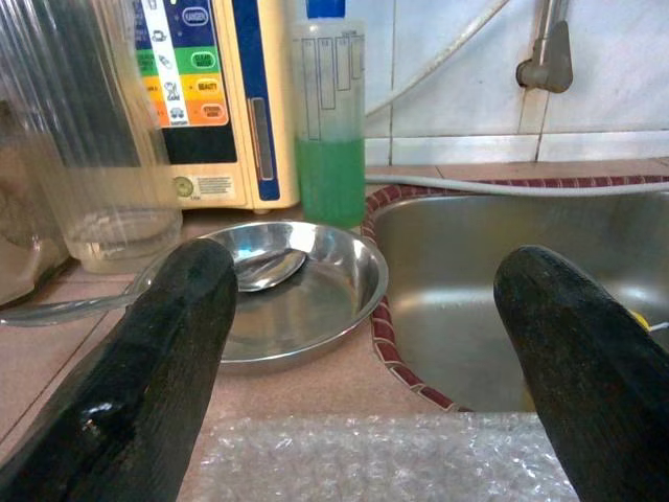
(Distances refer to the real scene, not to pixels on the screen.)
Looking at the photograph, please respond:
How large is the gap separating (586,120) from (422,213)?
0.253 m

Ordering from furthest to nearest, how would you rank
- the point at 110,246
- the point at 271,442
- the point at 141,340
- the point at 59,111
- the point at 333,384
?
the point at 110,246, the point at 59,111, the point at 333,384, the point at 271,442, the point at 141,340

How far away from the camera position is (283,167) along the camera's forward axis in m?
0.366

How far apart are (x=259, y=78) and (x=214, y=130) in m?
0.057

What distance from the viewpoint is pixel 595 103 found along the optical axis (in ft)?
1.688

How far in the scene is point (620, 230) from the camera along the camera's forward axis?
1.606 ft

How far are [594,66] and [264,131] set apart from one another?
411 mm

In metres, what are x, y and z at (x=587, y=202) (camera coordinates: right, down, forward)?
(0.284, -0.058, 0.475)

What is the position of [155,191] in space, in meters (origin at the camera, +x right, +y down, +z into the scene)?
(-0.149, -0.050, 0.342)

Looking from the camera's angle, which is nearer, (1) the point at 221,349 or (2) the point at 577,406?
(2) the point at 577,406

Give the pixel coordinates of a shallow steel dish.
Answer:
[303,299]

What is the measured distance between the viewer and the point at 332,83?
32.4 cm

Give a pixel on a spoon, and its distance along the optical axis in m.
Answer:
(261, 271), 0.315 m

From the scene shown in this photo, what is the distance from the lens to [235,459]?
0.571 feet

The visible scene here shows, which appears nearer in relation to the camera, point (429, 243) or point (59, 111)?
point (59, 111)

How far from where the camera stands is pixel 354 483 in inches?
6.34

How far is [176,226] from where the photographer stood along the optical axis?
36.2 centimetres

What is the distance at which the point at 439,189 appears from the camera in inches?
19.09

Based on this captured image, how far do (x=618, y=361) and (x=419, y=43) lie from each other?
19.35 inches
